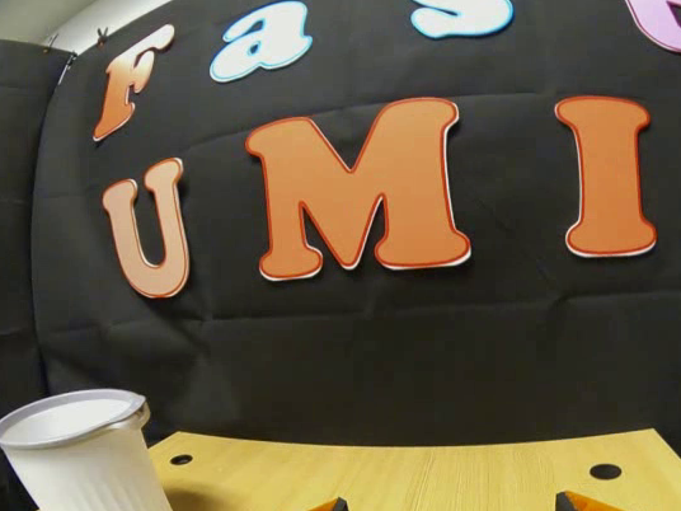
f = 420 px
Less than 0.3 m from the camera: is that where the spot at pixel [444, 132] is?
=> No
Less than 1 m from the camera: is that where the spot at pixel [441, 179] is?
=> Yes
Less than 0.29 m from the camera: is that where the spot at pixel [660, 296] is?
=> No
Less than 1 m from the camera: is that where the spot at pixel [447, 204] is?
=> Yes
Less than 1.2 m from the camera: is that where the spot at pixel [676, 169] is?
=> Yes
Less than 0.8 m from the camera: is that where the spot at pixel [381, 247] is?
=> Yes
